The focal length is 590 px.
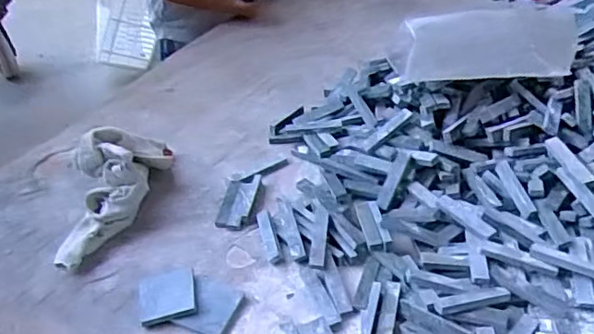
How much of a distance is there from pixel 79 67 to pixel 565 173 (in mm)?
1414

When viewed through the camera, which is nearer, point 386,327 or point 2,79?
point 386,327

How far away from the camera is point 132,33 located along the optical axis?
1.42 m

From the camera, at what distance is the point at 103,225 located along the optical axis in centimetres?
55.1

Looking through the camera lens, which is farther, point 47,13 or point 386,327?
point 47,13

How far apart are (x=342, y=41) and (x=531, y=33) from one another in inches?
11.60

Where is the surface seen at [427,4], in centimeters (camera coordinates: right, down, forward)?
(19.6, -24.4, 88.1)

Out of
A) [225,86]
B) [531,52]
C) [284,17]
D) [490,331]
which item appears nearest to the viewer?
[490,331]

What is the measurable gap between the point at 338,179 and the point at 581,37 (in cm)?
32.5

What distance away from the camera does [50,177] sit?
61.6 centimetres

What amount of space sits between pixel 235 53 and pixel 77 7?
3.547ft

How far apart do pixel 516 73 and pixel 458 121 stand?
7.9 cm

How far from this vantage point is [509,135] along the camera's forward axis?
57.9cm

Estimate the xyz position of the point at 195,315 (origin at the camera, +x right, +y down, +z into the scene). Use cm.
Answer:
(-8.6, 12.4, 49.3)

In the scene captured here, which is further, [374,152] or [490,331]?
[374,152]

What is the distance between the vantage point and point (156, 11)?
88.3 cm

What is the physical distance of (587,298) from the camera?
0.47m

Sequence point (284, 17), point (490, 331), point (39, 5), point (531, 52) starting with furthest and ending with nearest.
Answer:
point (39, 5), point (284, 17), point (531, 52), point (490, 331)

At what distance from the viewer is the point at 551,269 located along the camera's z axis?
1.598ft

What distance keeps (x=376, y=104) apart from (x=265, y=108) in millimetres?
136

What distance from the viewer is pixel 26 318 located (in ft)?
1.63

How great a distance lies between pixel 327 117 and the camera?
2.217 feet

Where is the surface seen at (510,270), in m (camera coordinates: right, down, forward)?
(0.179, 0.087, 0.494)
